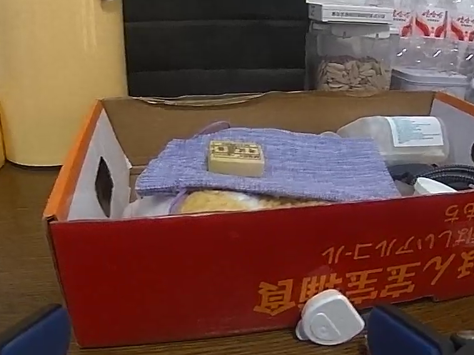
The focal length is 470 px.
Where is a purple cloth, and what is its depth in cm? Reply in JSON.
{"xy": [325, 168], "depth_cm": 28.1}
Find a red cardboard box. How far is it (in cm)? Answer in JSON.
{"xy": [348, 263], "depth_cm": 21.1}
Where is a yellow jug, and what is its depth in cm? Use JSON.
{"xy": [64, 24], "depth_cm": 39.3}
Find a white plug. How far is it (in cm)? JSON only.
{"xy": [331, 319], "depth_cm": 20.8}
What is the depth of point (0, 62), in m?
0.408
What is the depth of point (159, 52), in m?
0.555
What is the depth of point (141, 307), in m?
0.205
